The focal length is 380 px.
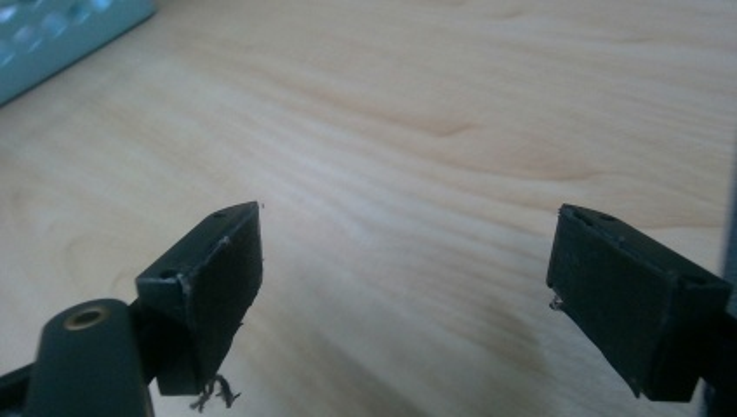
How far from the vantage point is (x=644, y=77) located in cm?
17.4

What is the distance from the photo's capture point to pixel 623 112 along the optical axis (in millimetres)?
162

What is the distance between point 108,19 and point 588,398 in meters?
0.296

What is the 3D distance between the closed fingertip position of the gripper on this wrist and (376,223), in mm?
27

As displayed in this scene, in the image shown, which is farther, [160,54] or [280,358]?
[160,54]

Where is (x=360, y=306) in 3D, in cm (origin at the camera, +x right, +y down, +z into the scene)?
(-0.2, 3.2, 12.2)

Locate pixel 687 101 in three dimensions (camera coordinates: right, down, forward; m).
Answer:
(0.139, -0.046, 0.163)

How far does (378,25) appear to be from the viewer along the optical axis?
216 mm

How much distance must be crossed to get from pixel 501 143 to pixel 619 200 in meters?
0.048

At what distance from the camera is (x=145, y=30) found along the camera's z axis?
0.773 feet

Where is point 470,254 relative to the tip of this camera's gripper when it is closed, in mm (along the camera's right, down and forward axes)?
(26, 9, 17)

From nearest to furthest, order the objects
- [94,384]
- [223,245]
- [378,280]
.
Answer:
[94,384] < [223,245] < [378,280]

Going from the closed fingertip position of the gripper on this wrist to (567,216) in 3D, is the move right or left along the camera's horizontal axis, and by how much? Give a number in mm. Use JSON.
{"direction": "right", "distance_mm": 37}

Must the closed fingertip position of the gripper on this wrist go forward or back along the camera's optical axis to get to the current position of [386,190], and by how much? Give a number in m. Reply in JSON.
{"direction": "forward", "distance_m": 0.035}

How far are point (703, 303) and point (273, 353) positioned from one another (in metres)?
0.103

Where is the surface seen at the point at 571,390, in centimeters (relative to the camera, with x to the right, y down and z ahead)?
(5.6, 5.0, 10.3)

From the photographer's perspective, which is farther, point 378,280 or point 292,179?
point 292,179

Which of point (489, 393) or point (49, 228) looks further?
point (49, 228)

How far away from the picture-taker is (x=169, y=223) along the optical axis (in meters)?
0.147

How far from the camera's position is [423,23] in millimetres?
213

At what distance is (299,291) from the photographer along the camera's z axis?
0.414ft

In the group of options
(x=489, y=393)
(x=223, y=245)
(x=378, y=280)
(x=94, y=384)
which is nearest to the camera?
(x=94, y=384)

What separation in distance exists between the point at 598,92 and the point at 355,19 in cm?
13.6

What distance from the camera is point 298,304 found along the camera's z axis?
0.405 feet

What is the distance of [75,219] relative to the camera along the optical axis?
15.2cm

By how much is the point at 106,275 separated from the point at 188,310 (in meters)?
0.097

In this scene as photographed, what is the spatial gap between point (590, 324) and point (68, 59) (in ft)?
0.922
